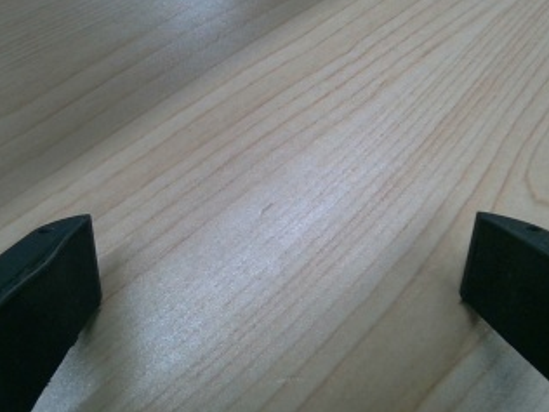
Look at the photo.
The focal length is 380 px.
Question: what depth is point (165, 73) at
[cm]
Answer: 17.0 centimeters

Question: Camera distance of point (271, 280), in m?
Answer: 0.128 meters

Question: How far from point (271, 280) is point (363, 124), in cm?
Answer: 7.8 centimeters

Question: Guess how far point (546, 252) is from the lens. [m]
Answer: 0.077 meters

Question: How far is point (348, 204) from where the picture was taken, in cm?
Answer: 14.4 centimeters

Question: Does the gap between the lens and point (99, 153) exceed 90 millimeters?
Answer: yes

